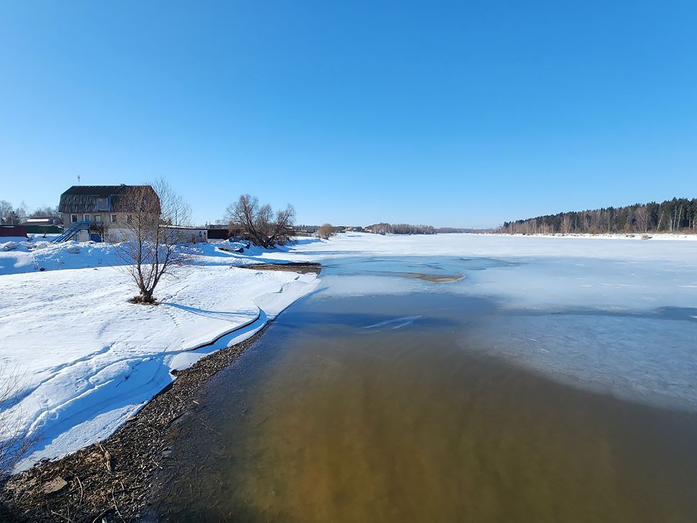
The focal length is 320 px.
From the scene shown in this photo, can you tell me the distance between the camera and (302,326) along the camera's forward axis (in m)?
10.1

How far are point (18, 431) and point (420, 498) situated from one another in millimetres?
4890

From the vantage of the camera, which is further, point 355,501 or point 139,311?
point 139,311

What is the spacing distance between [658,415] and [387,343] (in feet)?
16.6

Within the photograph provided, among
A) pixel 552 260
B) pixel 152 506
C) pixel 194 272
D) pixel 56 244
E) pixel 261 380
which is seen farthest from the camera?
pixel 552 260

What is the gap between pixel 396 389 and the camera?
19.5 ft

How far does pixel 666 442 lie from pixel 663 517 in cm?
168

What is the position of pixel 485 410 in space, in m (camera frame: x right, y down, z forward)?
(2.22, 2.41, 5.27)

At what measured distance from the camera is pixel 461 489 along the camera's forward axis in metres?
3.62

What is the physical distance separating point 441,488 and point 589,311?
1042cm

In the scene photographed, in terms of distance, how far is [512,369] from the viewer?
678cm

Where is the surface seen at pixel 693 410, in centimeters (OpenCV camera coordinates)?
(555, 240, 522)

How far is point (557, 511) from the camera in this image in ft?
11.1

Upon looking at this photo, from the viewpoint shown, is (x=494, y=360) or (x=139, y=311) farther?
(x=139, y=311)

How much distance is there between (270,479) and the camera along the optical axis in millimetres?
3793

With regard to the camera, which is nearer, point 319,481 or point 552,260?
point 319,481

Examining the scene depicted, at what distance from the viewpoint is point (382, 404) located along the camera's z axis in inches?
215

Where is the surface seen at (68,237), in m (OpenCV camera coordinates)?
(-24.47, -2.06, 28.38)

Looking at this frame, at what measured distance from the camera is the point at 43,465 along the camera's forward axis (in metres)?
3.75

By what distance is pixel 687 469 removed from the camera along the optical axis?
3980 millimetres

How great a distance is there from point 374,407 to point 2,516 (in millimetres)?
4353

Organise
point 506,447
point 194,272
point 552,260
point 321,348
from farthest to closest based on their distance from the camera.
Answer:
point 552,260
point 194,272
point 321,348
point 506,447

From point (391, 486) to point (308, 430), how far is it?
1506 mm
